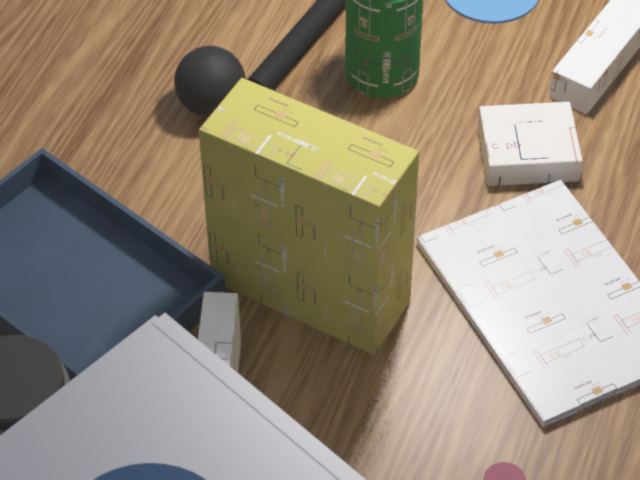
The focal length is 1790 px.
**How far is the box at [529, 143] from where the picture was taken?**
1.61 m

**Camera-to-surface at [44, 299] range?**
1.54 m

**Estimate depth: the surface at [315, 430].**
1.46 m

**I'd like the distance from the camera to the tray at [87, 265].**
1.56 m

